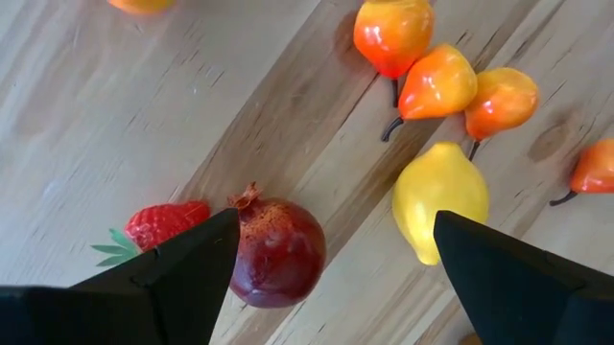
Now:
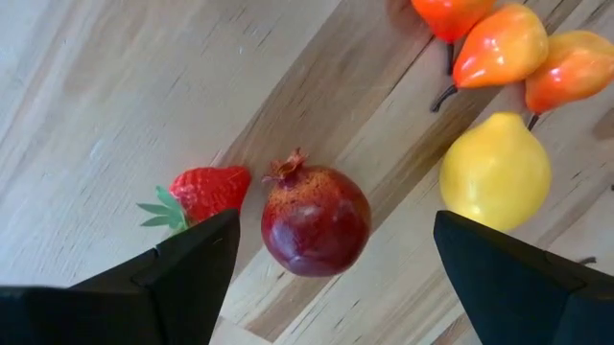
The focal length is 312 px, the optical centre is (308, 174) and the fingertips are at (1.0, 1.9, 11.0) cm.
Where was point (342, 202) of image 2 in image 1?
[295, 235]
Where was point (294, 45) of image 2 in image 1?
[247, 84]
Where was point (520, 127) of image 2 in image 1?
[459, 156]
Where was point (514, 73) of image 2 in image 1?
[450, 107]
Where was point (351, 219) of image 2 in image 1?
[305, 252]
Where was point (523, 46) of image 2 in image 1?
[455, 84]
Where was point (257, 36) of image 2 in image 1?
[211, 77]
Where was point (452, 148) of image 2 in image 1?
[402, 174]
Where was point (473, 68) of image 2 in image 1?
[414, 103]
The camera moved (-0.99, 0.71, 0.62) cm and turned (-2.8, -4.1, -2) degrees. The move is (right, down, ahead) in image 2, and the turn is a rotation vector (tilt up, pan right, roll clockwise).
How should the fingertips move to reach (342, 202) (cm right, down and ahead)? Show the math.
Match in image 1: (295, 235)
Lens distortion: small
Without the rotation = (295, 235) rotated by (2.8, 4.1, 2) degrees = (316, 219)
Shift in x = 316 - 342 = -26 px
Pixels from centre = 316 - 308 = 8 px
Depth = (focal length * move right - pixels from centre * move ahead) / shift = (312 * (-0.99) - 8 * 0.62) / (-26) = (-308.88 - 4.96) / (-26) = -313.84 / (-26) = 12.1 cm
Right of the camera = (x - centre x) * depth / focal length = (342 - 308) * 12.1 / 312 = 1.3 cm
Down from the camera = (y - centre y) * depth / focal length = (202 - 174) * 12.1 / 312 = 1.1 cm
Offset = (right, down, depth) - fingertips = (1.3, 1.1, 12.1) - (1.0, 1.9, 11.0) = (0.3, -0.8, 1.1) cm
Between the fingers? maybe
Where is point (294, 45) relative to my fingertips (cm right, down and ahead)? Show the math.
Match in image 1: (247, 84)
Lens distortion: small
Without the rotation = (247, 84) rotated by (2.8, 4.1, 2) degrees = (273, 67)
Shift in y = 67 - 45 = 22 px
Pixels from centre = 67 - 174 = -107 px
Depth = (focal length * move down - pixels from centre * move ahead) / shift = (312 * 0.71 - (-107) * 0.62) / 22 = (221.52 - (-66.34)) / 22 = 287.86 / 22 = 13.1 cm
Right of the camera = (x - centre x) * depth / focal length = (294 - 308) * 13.1 / 312 = -0.6 cm
Down from the camera = (y - centre y) * depth / focal length = (45 - 174) * 13.1 / 312 = -5.4 cm
Offset = (right, down, depth) - fingertips = (-0.6, -5.4, 13.1) - (1.0, 1.9, 11.0) = (-1.6, -7.3, 2.1) cm
Between the fingers? no
